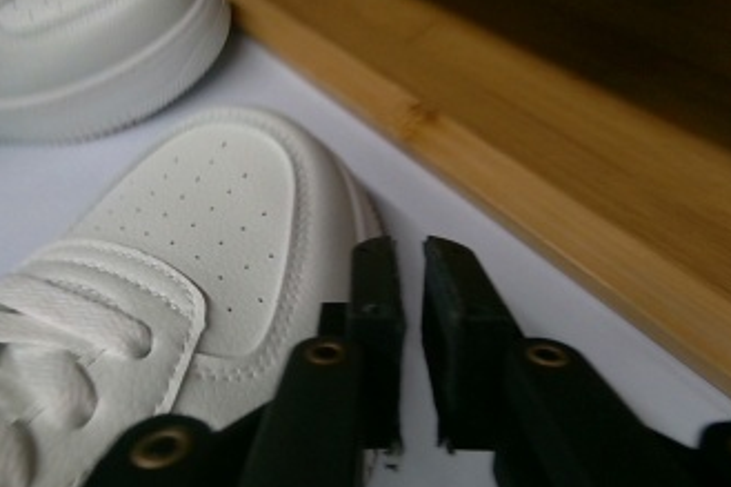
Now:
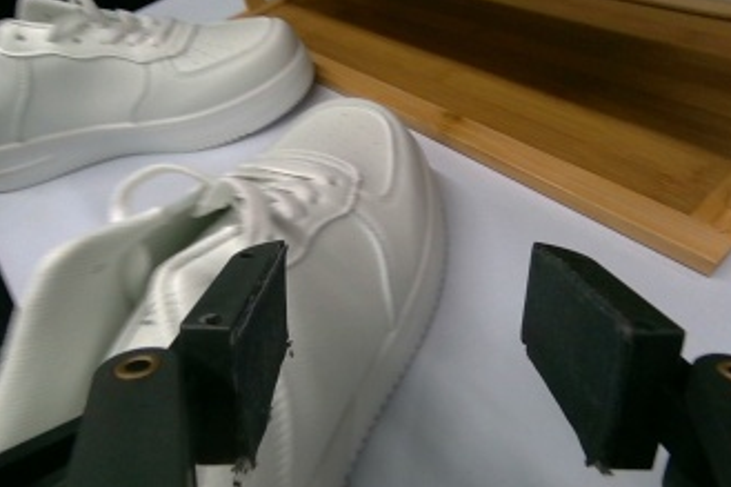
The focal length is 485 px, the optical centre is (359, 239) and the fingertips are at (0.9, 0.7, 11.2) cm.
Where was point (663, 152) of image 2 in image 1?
out of view
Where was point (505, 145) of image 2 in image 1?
[501, 174]
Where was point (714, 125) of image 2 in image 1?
out of view
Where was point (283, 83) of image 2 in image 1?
[177, 45]
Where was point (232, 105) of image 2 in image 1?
[102, 81]
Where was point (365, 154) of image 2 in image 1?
[237, 245]
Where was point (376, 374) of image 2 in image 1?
out of view
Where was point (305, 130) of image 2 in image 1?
[150, 176]
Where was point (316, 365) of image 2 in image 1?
out of view
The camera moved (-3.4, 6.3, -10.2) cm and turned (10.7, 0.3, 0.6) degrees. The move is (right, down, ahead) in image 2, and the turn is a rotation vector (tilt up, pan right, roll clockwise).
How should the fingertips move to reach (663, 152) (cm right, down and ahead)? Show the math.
In image 1: out of view, so can't triangulate
Depth ≈ 25.7 cm
Right of the camera ≈ 16.3 cm
Down from the camera ≈ -4.7 cm
From the fingertips = (right, down, depth) - fingertips = (16.3, -4.7, 25.7) - (0.9, 0.7, 11.2) = (15.4, -5.4, 14.5) cm
Is that point where the fingertips would close? no
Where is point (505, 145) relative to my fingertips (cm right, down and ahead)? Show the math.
In image 1: (501, 174)
Lens distortion: small
Without the rotation = (501, 174) rotated by (-10.7, -0.3, -0.6) degrees = (497, 264)
Disparity in y = 264 - 145 = 119 px
Pixels from centre = 264 - 239 = 25 px
Depth = (focal length · move down - pixels from centre · move ahead) / disparity = (485 · 6.3 - 25 · (-10.2)) / 119 = (3055.5 - (-255)) / 119 = 3310.5 / 119 = 27.8 cm
Right of the camera = (x - centre x) · depth / focal length = (505 - 359) · 27.8 / 485 = 8.4 cm
Down from the camera = (y - centre y) · depth / focal length = (145 - 239) · 27.8 / 485 = -5.4 cm
From the fingertips = (right, down, depth) - fingertips = (8.4, -5.4, 27.8) - (0.9, 0.7, 11.2) = (7.5, -6.1, 16.6) cm
Is that point where the fingertips would close? no
